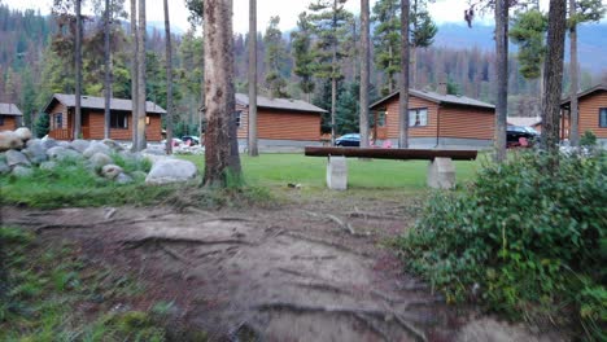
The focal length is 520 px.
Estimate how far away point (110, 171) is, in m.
9.586
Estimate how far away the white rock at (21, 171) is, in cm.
930.9
